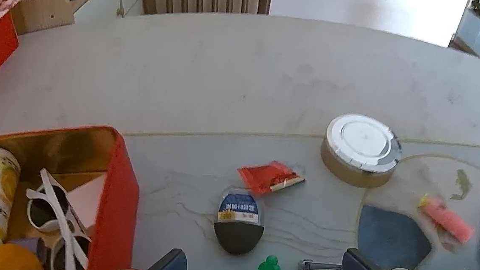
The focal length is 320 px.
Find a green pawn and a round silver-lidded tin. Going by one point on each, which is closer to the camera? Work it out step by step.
Green pawn: pixel (269, 269), depth ≈ 21.6 cm
Round silver-lidded tin: pixel (361, 149), depth ≈ 27.7 cm
Comparison: 21.6 < 27.7
Closer: green pawn
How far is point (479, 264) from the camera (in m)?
0.234
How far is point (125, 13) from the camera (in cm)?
77.2
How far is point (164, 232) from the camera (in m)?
0.235
